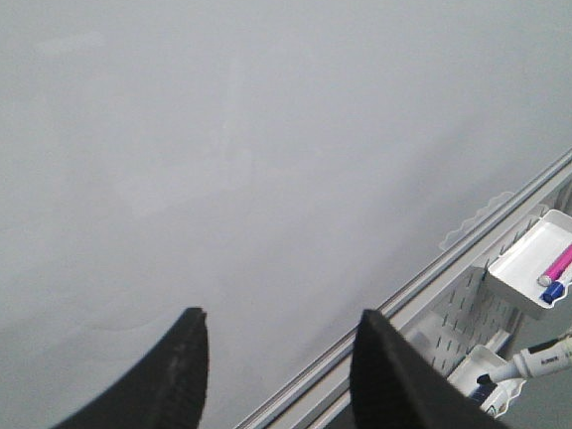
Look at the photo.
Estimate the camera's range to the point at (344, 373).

It's about 434 mm away.

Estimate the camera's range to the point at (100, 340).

It's about 211 mm away.

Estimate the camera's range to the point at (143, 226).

It's about 198 mm away.

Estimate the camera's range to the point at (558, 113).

It's about 530 mm away.

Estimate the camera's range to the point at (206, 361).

It's about 104 mm away.

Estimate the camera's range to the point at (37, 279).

It's about 176 mm away.

